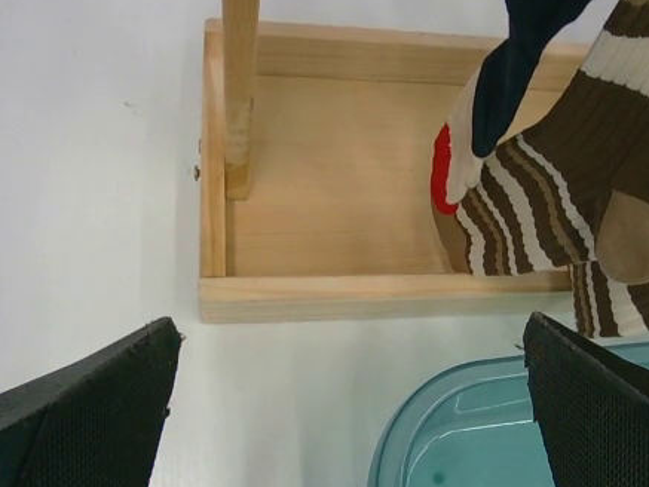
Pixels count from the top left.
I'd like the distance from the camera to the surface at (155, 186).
457 mm
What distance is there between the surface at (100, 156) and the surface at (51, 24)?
141 mm
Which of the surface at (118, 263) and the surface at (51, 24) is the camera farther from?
the surface at (51, 24)
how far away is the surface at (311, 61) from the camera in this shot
499 mm
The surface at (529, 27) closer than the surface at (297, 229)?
yes
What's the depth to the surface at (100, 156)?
461 mm
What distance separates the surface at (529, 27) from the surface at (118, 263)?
322 mm
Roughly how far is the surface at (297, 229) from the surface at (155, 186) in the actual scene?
115 mm
